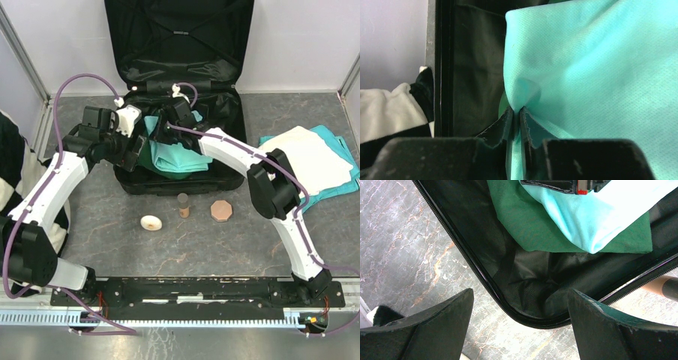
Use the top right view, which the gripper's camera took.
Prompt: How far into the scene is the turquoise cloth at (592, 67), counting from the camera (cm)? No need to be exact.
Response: 15 cm

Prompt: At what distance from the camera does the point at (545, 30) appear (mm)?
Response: 142 mm

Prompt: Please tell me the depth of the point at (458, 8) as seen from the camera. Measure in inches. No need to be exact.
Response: 7 in

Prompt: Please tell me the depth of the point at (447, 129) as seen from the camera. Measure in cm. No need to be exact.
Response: 21 cm

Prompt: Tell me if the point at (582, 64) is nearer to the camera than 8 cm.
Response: no

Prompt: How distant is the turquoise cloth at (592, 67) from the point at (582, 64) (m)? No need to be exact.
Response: 0.01 m

